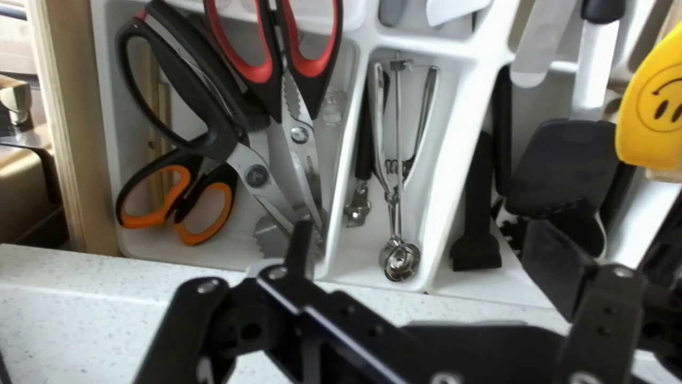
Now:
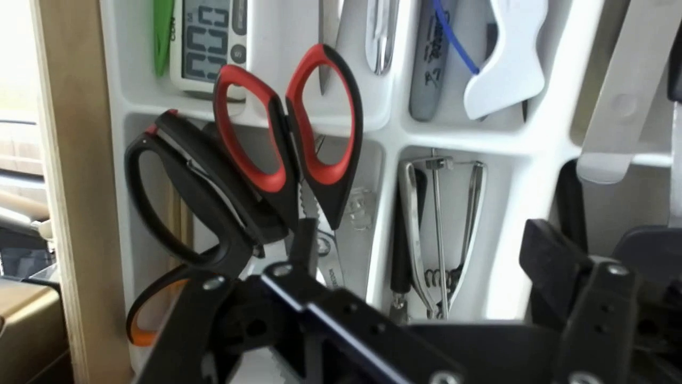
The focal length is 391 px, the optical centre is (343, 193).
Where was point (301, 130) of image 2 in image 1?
[288, 24]
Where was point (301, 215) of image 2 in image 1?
[284, 106]
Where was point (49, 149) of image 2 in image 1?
[40, 26]
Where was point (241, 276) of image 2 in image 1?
[227, 161]
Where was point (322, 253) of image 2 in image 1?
[301, 141]
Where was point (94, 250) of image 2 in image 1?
[84, 134]
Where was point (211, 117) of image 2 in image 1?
[198, 7]
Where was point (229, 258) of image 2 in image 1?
[218, 144]
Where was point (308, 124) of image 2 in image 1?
[293, 19]
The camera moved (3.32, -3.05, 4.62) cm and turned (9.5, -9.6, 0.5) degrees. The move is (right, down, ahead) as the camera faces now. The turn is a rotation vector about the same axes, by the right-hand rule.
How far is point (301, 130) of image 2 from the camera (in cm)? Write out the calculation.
In image 1: (288, 24)
Lens distortion: small
Without the rotation = (288, 24) rotated by (-9.5, 9.6, -0.5) degrees = (354, 98)
Shift in x = 354 − 301 = 53 px
Pixels from centre = 354 − 343 = 11 px
Depth = (focal length × move right − pixels from centre × move ahead) ÷ shift = (391 × 3.32 − 11 × 4.62) ÷ 53 = (1298.12 − 50.82) ÷ 53 = 1247.3 ÷ 53 = 23.5 cm
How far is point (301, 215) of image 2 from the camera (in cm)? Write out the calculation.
In image 1: (284, 106)
Lens distortion: small
Without the rotation = (284, 106) rotated by (-9.5, 9.6, -0.5) degrees = (350, 173)
Shift in x = 350 − 301 = 49 px
Pixels from centre = 350 − 343 = 7 px
Depth = (focal length × move right − pixels from centre × move ahead) ÷ shift = (391 × 3.32 − 7 × 4.62) ÷ 49 = (1298.12 − 32.34) ÷ 49 = 1265.78 ÷ 49 = 25.8 cm
